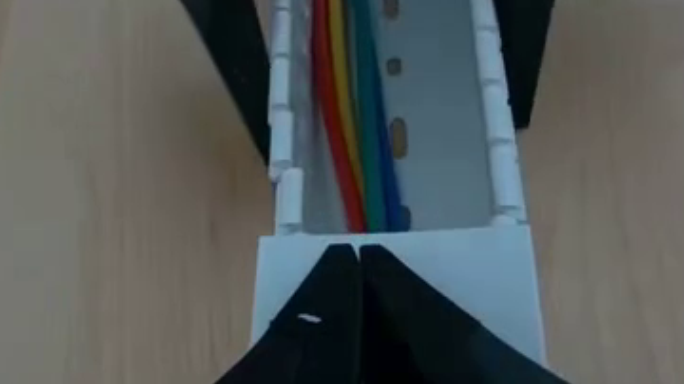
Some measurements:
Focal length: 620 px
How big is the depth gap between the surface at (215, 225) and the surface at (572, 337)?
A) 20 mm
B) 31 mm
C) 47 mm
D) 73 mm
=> A
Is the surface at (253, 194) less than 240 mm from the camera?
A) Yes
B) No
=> A
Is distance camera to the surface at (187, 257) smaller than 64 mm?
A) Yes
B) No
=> B
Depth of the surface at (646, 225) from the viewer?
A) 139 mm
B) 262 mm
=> A
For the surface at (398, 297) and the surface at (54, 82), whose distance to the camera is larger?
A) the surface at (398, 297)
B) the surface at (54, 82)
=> B
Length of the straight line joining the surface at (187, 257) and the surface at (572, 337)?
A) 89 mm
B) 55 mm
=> A
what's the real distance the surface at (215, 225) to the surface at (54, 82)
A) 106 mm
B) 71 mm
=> B
